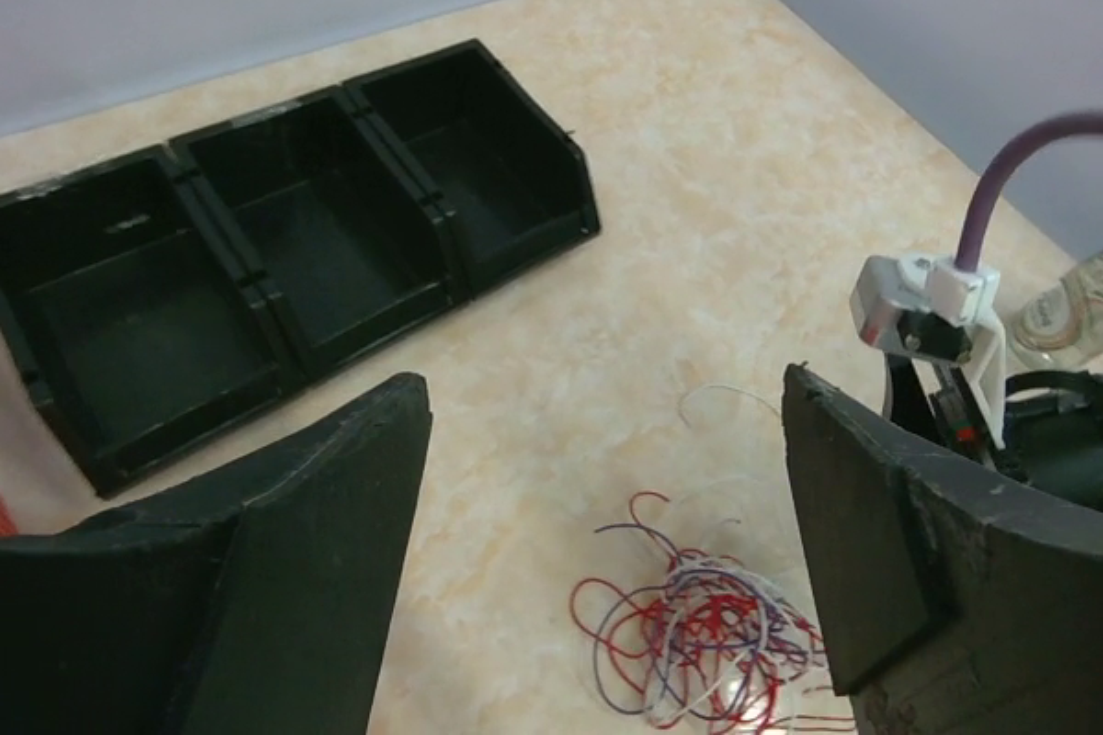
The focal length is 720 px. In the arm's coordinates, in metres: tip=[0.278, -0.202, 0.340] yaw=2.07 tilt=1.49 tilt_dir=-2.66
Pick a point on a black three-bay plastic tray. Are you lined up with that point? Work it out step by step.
Black three-bay plastic tray: pixel (193, 276)
Spot straight below the gripper: (491, 649)
Gap right in the image ≈ -0.225 m
Gap up in the image ≈ 0.222 m
Image right, in the arm's axes = (cos(yaw), sin(yaw)) = (cos(2.07), sin(2.07)) = (-0.479, 0.878)
Image up, in the arm's axes = (-sin(yaw), cos(yaw)) = (-0.878, -0.479)
Move = gap right × image right + gap up × image up = -0.225 × (-0.479, 0.878) + 0.222 × (-0.878, -0.479) = (-0.087, -0.304) m
Target = tip + move = (0.278, -0.202) + (-0.087, -0.304) = (0.191, -0.506) m
Length of the move = √((-0.087)² + (-0.304)²) = 0.316 m
Lined up (within 0.02 m)? 0.316 ≥ 0.02, so no
